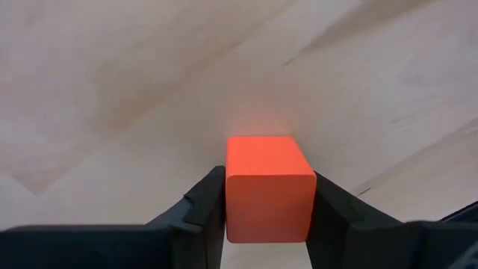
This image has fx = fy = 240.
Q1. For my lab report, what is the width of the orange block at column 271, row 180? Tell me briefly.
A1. For the orange block at column 271, row 180, the width is 3.0 centimetres.

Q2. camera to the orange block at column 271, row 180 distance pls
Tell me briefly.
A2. The distance between the lens and the orange block at column 271, row 180 is 7.8 centimetres.

